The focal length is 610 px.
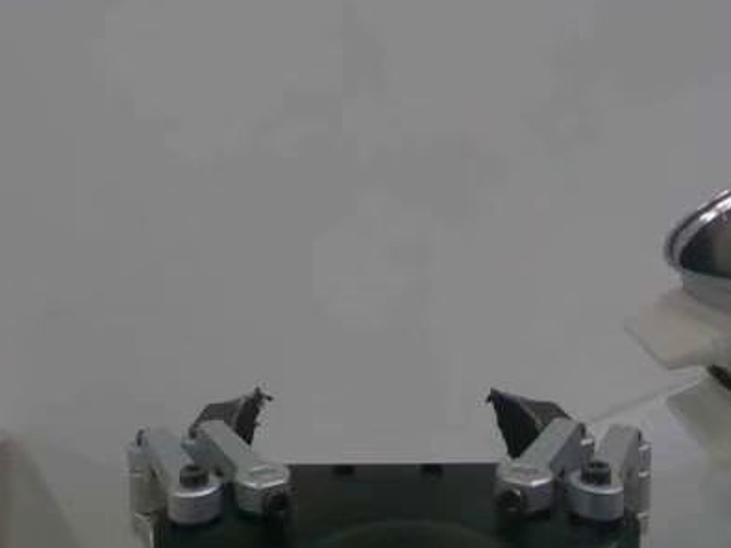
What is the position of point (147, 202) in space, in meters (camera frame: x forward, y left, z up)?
(0.636, 0.232, 0.075)

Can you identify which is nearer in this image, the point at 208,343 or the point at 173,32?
the point at 173,32

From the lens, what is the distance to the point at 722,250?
421 millimetres

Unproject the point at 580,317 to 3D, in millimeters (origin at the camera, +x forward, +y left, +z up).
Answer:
(656, -228, -46)

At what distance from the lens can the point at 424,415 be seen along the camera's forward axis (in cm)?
68.0

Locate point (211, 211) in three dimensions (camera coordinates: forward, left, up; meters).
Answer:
(0.637, 0.162, 0.065)

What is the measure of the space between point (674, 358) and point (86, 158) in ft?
1.878

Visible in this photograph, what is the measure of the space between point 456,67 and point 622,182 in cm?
20.6

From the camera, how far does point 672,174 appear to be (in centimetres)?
62.4

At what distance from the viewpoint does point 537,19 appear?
1.959 ft

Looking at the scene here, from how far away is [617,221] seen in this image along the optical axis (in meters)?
0.635

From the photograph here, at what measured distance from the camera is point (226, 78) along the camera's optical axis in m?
0.612

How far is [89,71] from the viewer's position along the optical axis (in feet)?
2.009

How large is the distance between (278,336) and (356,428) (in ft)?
0.447

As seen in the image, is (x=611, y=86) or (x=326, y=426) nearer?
(x=611, y=86)

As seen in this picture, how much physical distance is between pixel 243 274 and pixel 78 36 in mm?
297

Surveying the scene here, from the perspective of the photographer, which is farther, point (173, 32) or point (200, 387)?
point (200, 387)

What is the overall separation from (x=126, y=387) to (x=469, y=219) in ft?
1.376

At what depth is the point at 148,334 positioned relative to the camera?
66.2 cm

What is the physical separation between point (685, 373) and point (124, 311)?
609 millimetres

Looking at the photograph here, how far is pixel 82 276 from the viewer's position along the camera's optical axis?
65.1 cm
